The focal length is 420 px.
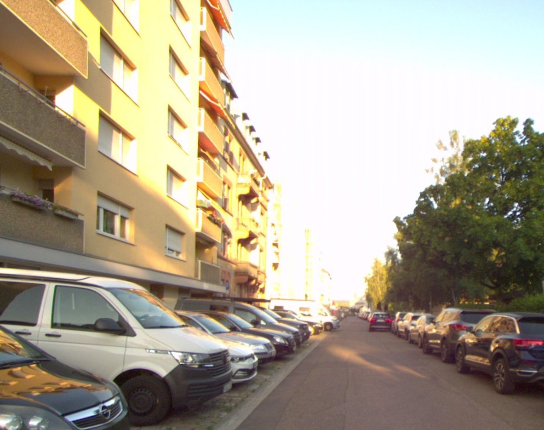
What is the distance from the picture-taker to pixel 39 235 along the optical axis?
1264 centimetres

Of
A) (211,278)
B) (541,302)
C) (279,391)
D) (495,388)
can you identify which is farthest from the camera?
(211,278)

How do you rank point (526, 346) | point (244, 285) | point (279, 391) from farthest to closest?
1. point (244, 285)
2. point (279, 391)
3. point (526, 346)

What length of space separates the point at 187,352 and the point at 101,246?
11.0 meters

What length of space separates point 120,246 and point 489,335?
13521mm

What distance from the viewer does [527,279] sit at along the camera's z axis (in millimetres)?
21651

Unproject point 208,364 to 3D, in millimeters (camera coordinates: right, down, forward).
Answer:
(-888, 2104, 5969)

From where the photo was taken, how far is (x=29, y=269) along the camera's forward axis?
1284cm

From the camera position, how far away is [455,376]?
930 cm

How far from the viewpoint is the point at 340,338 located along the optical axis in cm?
2385

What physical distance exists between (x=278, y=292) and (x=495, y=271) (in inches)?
970

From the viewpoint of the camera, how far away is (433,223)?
2349 cm

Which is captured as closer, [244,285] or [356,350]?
[356,350]

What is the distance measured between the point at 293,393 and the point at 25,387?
541cm

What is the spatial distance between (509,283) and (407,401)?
19767 millimetres

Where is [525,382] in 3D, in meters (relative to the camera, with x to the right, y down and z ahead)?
(4.24, 2.69, 5.96)

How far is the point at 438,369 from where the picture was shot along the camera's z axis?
35.1ft

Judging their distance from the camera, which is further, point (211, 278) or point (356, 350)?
point (211, 278)

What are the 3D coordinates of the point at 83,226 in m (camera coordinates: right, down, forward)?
(-5.65, 0.54, 14.81)

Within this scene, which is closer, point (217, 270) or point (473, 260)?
point (473, 260)

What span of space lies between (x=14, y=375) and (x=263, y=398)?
4666 mm

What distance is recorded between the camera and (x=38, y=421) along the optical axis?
11.7 feet

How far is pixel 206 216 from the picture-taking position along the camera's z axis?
82.7 feet
